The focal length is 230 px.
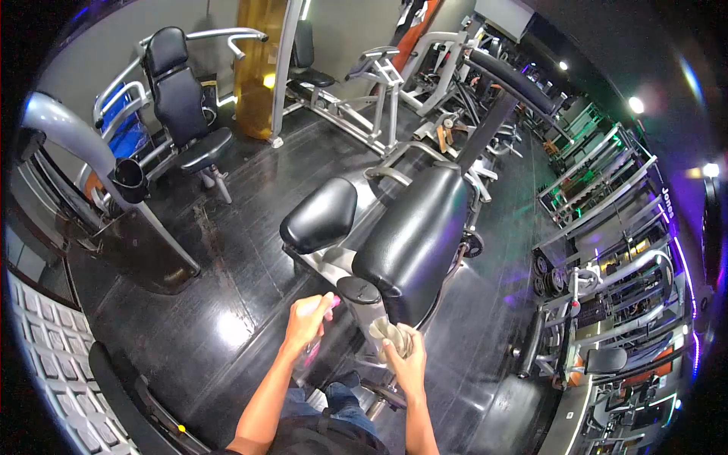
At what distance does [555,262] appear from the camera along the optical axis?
212.9cm

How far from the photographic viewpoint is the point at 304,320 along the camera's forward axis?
15.66 inches

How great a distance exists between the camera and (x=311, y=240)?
94.0cm

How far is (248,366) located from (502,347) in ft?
6.653

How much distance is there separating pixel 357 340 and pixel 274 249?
0.779 meters

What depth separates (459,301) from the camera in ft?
5.960

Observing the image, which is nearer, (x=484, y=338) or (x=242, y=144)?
(x=484, y=338)

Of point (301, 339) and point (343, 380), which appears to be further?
point (343, 380)

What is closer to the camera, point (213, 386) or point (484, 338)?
point (213, 386)

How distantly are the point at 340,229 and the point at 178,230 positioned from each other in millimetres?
1209

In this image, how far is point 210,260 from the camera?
1.260 m

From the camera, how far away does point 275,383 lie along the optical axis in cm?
32.5

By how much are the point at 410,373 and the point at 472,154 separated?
1503 millimetres

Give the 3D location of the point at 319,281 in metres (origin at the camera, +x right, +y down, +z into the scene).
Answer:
(-0.275, 0.304, 1.417)

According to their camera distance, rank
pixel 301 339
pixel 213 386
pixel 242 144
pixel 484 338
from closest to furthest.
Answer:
pixel 301 339 < pixel 213 386 < pixel 484 338 < pixel 242 144

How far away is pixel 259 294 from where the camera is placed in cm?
129.4

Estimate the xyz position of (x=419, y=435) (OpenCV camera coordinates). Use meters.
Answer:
(0.105, 0.384, 0.306)

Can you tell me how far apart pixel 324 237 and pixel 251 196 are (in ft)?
3.188

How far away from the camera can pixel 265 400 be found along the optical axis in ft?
1.001

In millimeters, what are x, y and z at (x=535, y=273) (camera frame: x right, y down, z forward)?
(1970, 463, 2113)

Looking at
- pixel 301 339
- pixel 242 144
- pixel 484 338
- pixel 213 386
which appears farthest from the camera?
pixel 242 144

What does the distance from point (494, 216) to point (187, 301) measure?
119.33 inches

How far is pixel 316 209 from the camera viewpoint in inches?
39.09
